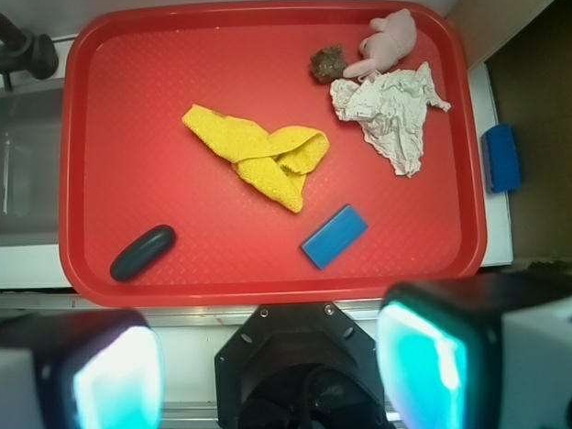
Report the depth value at the nearby white crumpled rag at (390, 110). (in millimetres)
=> 291 millimeters
Give the depth of the whole red tray at (159, 106) relative to the camera. (in millimetres)
=> 298 millimeters
Depth of the bunched mustard-yellow terry cloth at (258, 153) from the viewer? (in millimetres)
=> 283 millimeters
Depth to pixel (373, 145), please. (in millimetres)
=> 304 millimeters
What is the distance between the nearby white crumpled rag at (390, 110) and pixel (425, 236), measured point to point? (in millimetres)
=> 128 millimeters
depth from camera for pixel (425, 236)
(in millimetres)
=> 301 millimeters
Depth estimate for pixel (212, 195), please. (in millimetres)
=> 293 millimeters
How far from the camera would you say pixel (77, 130) is? (in millimetres)
=> 285 millimeters
